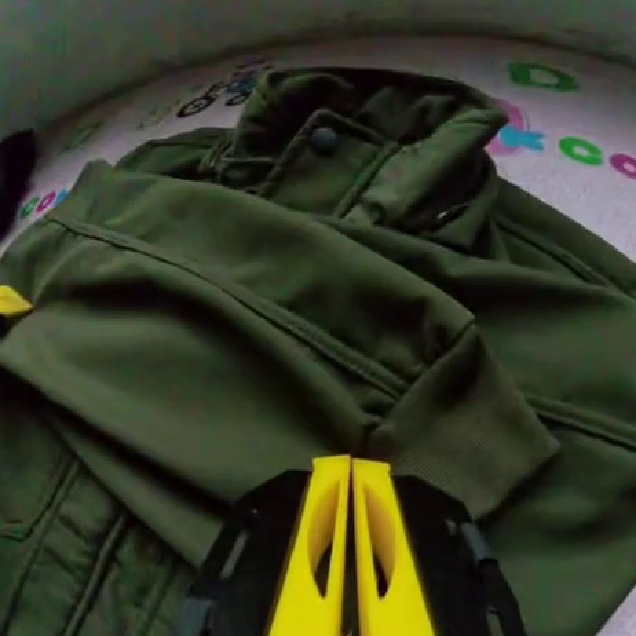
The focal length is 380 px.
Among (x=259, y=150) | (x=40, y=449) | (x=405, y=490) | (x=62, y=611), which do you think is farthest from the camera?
(x=259, y=150)

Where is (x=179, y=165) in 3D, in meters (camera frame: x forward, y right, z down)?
(0.293, -0.106, -0.124)

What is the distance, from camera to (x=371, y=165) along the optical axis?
0.681 feet

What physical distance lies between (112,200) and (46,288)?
0.252 ft

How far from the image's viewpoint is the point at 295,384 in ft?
0.500

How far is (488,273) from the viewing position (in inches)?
6.01

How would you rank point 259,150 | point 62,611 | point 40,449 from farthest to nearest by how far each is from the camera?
1. point 259,150
2. point 40,449
3. point 62,611

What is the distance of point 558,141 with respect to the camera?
25.3 cm

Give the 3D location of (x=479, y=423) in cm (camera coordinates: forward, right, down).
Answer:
(12.9, 5.9, 3.6)

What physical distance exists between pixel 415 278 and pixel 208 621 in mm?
137

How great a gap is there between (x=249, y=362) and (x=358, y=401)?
49 millimetres

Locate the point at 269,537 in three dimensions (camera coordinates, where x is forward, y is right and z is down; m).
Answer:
(0.075, -0.012, 0.048)

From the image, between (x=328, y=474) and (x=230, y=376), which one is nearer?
(x=328, y=474)

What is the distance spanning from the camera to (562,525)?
10.4cm

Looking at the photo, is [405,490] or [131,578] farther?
[131,578]

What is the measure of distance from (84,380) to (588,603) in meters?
0.243

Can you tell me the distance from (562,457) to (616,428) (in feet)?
0.079

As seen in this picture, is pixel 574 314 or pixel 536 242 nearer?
pixel 574 314

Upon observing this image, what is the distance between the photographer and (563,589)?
3.60 inches

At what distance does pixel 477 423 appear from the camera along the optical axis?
0.129m

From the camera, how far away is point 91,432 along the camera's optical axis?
16.8 cm

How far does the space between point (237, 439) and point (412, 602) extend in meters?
0.106

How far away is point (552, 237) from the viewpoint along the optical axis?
18.5 cm
